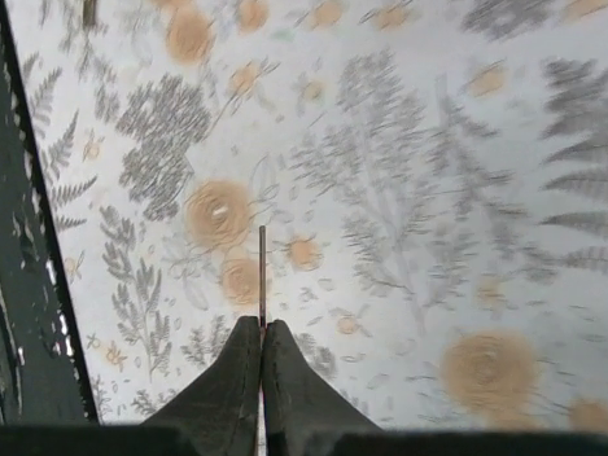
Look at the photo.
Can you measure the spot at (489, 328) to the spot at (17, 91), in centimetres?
31.9 cm

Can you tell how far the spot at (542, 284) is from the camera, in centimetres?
29.5 cm

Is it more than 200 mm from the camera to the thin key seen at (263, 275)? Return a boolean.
true

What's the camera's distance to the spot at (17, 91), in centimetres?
35.3 cm

